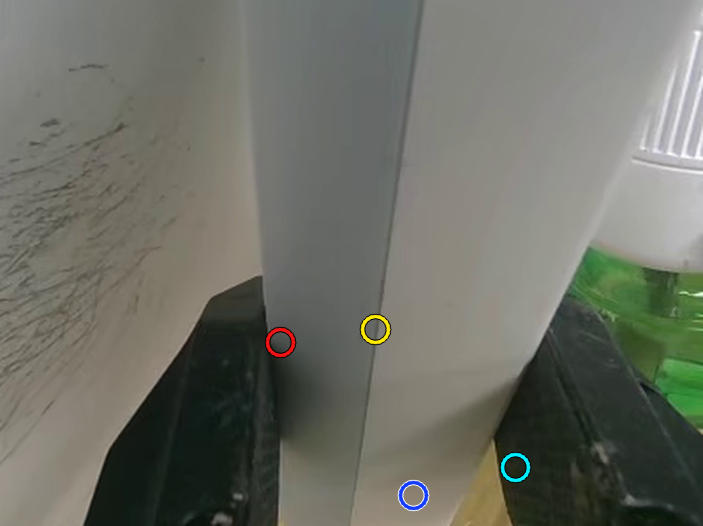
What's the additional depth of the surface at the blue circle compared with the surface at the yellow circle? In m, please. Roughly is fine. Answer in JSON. {"value_m": 0.03}
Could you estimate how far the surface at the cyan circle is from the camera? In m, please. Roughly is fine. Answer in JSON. {"value_m": 0.08}
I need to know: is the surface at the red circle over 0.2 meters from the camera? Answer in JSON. {"value": false}
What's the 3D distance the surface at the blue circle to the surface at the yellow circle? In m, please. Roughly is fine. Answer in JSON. {"value_m": 0.04}
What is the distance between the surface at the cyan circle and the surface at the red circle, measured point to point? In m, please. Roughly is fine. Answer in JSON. {"value_m": 0.03}
